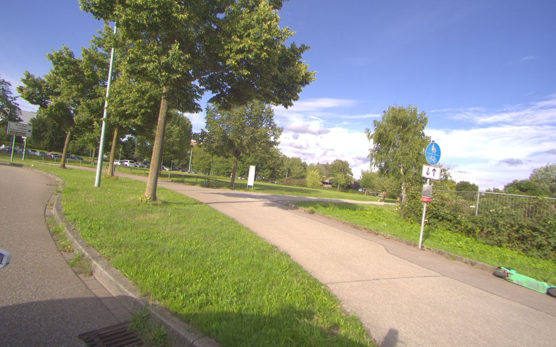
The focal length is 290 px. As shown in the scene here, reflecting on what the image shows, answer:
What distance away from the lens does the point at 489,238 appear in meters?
10.7

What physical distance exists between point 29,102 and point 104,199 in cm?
1983

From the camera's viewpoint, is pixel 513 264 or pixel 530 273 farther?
pixel 513 264

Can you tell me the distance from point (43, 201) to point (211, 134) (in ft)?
46.5

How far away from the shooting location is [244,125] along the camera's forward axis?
2177 cm

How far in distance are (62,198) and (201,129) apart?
1320 centimetres

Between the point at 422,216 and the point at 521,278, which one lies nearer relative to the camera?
the point at 521,278

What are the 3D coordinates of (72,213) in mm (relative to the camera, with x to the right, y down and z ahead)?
(-4609, 698, 6358)

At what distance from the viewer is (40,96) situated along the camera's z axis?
22.7 m

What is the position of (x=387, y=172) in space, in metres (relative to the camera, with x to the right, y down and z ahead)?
(13.15, -1.03, 34.63)

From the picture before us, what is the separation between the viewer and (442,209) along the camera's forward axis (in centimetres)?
1268

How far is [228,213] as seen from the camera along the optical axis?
1025 centimetres

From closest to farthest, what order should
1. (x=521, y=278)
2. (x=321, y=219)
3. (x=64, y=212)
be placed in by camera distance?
(x=521, y=278) → (x=64, y=212) → (x=321, y=219)

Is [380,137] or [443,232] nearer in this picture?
[443,232]

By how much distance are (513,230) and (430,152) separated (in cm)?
2587

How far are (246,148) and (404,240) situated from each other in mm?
16740

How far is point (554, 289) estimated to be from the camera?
504 cm

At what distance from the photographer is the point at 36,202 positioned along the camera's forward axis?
8161 mm

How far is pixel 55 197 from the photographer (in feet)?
31.0

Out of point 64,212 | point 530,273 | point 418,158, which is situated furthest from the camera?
point 418,158

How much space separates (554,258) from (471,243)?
2058 mm

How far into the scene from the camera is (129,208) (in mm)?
8458

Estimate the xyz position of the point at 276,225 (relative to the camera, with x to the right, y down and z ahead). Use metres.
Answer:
(-0.09, 1.30, 8.61)
